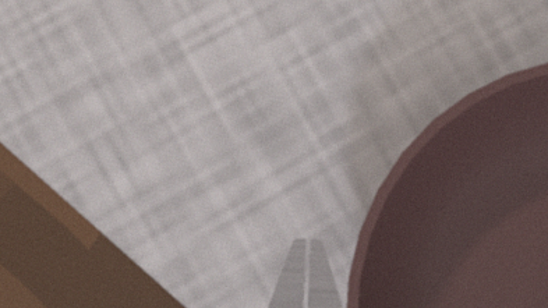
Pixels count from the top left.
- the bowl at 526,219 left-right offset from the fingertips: Right: 68 mm
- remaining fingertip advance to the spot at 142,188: 76 mm
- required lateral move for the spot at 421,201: Right
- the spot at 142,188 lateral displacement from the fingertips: Left: 54 mm
